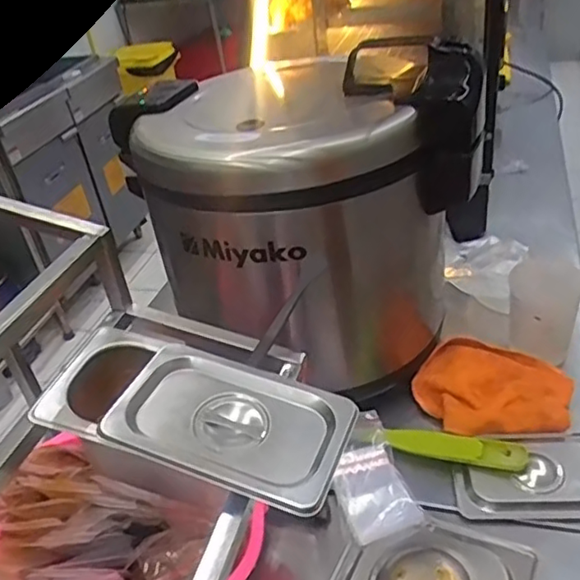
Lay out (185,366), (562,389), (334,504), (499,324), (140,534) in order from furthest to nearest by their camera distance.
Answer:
1. (499,324)
2. (562,389)
3. (334,504)
4. (140,534)
5. (185,366)

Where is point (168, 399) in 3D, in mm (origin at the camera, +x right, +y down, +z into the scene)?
(-94, 85, 472)

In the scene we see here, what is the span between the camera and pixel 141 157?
0.69 m

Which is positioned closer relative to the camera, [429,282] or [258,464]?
[258,464]

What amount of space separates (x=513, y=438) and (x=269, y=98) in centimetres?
67.6

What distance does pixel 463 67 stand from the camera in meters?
0.61

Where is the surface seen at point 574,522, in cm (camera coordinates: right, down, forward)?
(28.6, 23.3, 61.0)

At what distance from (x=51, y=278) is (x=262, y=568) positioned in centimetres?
37.4

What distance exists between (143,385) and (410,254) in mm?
385

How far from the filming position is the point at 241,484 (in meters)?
0.41

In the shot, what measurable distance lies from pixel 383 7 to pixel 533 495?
1088 mm

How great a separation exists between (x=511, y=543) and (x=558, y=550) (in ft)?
0.14

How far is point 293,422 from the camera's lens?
460mm

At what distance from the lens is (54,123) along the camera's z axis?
222.6 cm

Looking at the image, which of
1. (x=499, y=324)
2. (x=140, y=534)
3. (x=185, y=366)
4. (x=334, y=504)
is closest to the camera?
(x=185, y=366)

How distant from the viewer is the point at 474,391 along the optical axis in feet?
2.40

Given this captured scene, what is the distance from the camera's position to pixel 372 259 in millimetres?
722

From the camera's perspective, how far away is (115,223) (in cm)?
251.0

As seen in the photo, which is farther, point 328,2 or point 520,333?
point 328,2

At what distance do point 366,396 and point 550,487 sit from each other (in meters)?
0.22

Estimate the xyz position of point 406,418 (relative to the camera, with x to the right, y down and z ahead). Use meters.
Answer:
(0.143, 0.158, 0.745)

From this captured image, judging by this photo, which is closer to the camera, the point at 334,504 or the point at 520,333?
the point at 334,504

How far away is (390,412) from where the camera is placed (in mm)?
734
